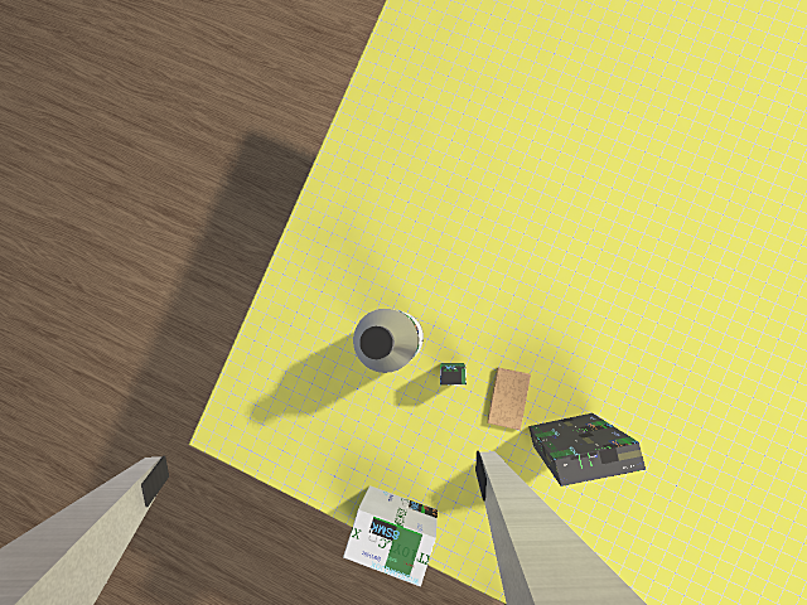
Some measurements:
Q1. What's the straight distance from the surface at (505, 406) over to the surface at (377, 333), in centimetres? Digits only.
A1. 24

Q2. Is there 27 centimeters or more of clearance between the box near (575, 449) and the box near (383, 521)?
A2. no

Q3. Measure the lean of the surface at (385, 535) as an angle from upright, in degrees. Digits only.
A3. 90

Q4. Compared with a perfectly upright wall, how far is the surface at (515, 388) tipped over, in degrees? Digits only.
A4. 90

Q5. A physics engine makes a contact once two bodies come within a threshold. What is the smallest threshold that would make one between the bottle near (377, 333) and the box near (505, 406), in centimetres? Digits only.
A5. 10

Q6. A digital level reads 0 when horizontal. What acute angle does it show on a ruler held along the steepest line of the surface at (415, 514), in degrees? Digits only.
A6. 90

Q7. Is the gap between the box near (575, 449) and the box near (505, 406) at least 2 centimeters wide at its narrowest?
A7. no

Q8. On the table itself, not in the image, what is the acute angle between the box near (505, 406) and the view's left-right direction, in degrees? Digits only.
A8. 79

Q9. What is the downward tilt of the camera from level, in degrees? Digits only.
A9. 84

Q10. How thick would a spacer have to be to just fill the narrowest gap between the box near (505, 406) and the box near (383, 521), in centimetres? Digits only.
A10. 13

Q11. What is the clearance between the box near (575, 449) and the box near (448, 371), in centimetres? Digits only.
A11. 10

